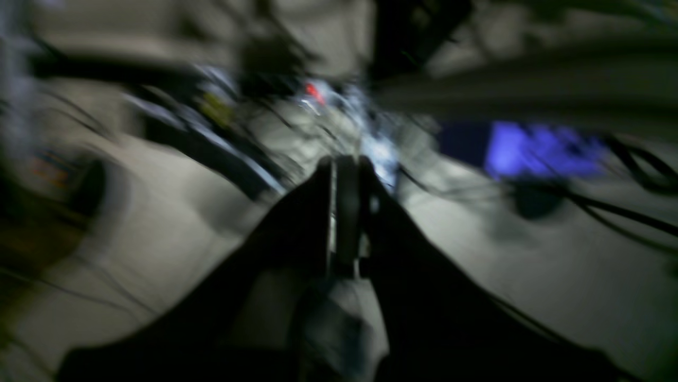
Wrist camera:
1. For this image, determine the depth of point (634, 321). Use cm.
117
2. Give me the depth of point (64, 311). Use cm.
93
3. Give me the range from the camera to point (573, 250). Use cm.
107
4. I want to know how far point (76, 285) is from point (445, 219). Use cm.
123
